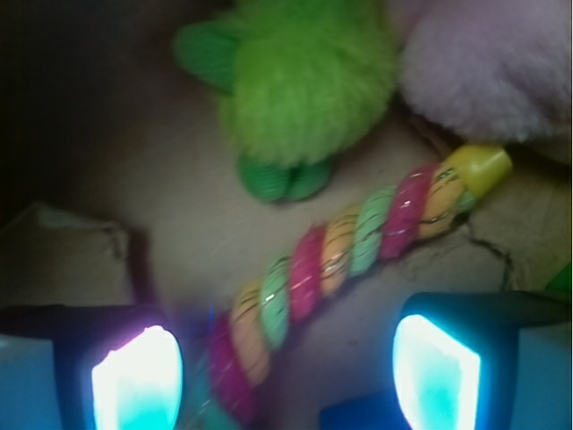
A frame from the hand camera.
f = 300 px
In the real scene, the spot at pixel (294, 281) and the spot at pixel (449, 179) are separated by 4.3 cm, point to point.
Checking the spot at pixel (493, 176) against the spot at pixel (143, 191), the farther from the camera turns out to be the spot at pixel (143, 191).
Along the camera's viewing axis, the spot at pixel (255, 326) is 7.1 cm out.
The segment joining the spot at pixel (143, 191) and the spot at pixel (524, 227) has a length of 11.3 cm.
